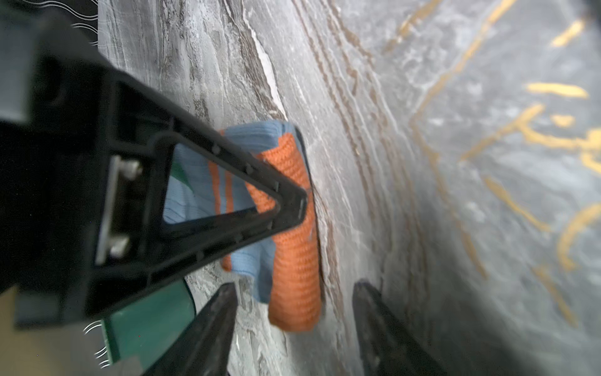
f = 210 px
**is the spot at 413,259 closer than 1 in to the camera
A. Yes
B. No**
B

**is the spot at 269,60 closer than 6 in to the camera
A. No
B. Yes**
B

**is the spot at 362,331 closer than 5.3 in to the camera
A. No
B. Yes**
B

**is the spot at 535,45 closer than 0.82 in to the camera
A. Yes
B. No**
B

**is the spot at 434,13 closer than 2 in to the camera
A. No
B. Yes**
A

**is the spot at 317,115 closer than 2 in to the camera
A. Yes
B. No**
B

